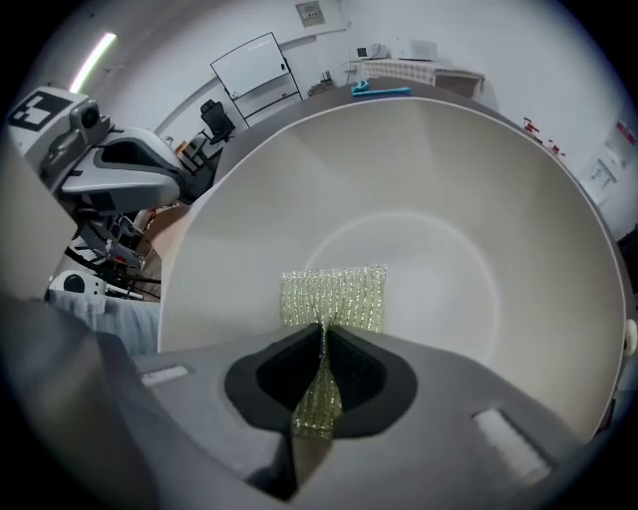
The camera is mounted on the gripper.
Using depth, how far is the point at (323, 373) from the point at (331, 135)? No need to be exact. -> Approx. 21 cm
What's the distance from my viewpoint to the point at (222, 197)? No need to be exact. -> Approx. 11 cm
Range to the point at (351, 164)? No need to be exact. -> Approx. 14 cm
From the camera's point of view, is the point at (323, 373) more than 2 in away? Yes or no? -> Yes
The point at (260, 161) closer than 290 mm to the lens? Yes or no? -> Yes
